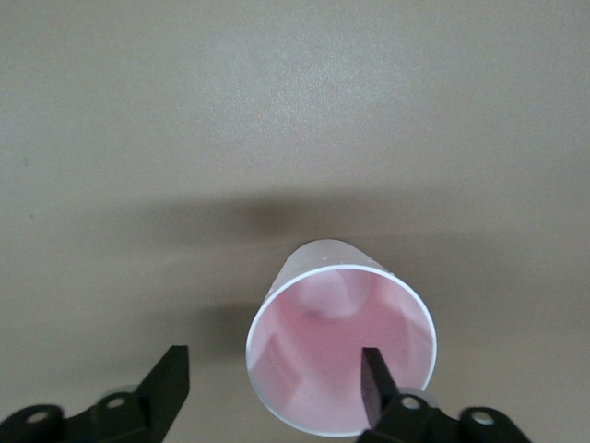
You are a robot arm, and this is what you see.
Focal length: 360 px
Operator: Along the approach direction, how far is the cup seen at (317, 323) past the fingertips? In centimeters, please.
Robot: 5.2
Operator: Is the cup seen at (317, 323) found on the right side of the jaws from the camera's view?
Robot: yes
